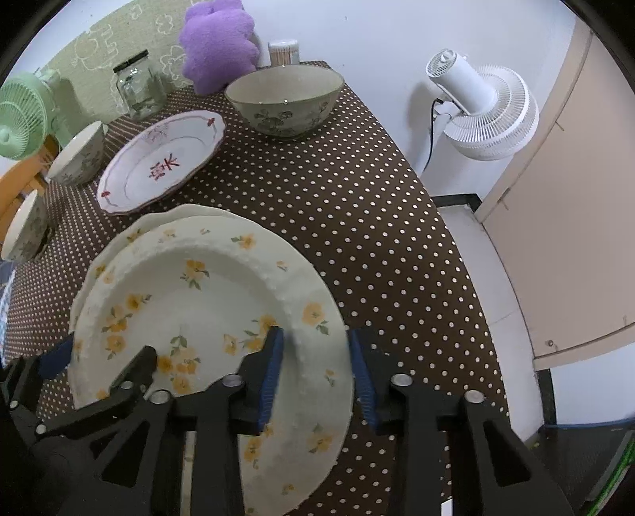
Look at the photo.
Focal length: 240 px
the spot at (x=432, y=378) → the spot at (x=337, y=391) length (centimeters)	8.7
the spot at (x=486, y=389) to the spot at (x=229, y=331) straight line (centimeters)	19.5
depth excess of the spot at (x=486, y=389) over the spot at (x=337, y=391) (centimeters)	3.6
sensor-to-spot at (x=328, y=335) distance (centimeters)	11.7
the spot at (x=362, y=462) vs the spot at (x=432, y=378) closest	spot at (x=362, y=462)
